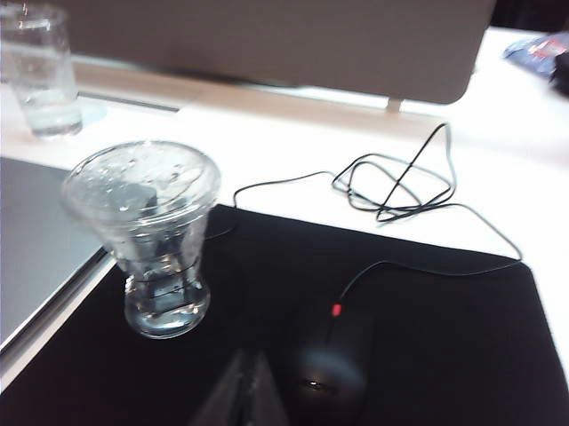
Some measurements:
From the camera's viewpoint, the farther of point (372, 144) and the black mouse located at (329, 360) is point (372, 144).
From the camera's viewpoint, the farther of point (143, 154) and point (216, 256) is point (216, 256).
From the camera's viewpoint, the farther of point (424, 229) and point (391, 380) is point (424, 229).
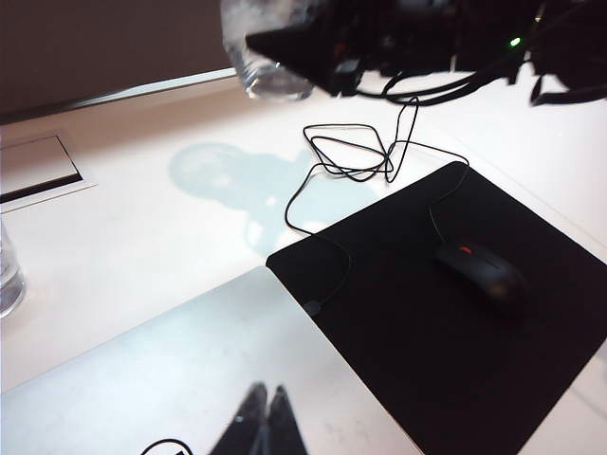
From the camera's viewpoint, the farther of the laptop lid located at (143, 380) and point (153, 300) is point (153, 300).
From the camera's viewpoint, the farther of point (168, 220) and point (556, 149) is point (556, 149).
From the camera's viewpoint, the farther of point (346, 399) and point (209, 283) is point (209, 283).
